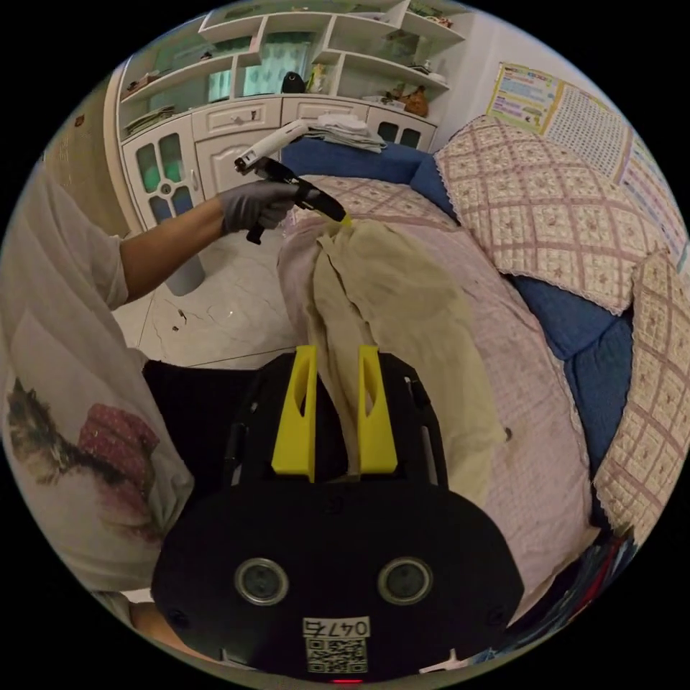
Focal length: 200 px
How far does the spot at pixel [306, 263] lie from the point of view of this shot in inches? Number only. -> 17.8
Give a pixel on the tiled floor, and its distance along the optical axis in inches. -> [215, 308], 40.7 inches
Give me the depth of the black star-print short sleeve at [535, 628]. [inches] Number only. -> Black star-print short sleeve not found.
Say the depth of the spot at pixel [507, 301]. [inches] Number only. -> 18.5
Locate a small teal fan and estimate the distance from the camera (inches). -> Not found.
